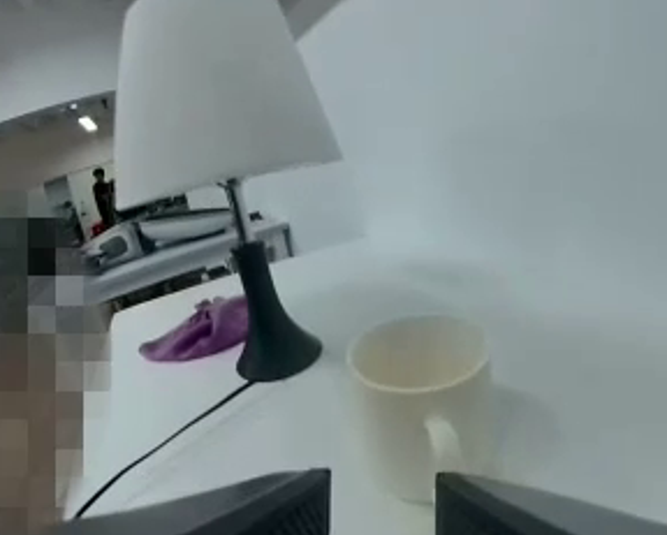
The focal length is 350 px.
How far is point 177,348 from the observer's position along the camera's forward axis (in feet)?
1.360

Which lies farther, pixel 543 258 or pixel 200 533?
pixel 543 258

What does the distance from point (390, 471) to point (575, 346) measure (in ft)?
0.749

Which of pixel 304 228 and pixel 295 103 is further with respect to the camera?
pixel 304 228

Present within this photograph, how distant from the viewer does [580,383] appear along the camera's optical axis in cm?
23.0

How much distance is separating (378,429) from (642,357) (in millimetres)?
261

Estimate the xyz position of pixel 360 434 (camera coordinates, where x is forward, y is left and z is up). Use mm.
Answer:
(241, -18, -124)

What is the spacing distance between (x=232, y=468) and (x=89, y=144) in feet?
15.466

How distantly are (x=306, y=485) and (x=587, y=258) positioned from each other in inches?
16.11

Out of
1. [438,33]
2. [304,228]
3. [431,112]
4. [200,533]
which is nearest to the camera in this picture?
[200,533]

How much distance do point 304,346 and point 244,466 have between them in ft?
0.481

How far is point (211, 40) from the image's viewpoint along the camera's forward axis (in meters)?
0.221

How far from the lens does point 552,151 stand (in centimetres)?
36.1

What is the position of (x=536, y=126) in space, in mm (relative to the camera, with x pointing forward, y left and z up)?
(371, -241, 179)

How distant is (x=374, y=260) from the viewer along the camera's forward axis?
2.141 feet

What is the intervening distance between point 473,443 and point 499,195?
38.6cm

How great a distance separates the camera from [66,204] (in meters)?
3.782

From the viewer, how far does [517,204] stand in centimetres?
42.8

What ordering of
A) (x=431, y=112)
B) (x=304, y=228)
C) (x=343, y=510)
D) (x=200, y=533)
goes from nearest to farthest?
(x=200, y=533) → (x=343, y=510) → (x=431, y=112) → (x=304, y=228)

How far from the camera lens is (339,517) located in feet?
0.577

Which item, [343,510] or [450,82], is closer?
[343,510]

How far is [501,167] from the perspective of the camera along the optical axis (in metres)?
0.438

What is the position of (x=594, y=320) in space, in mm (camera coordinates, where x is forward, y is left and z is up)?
(308, -277, -53)
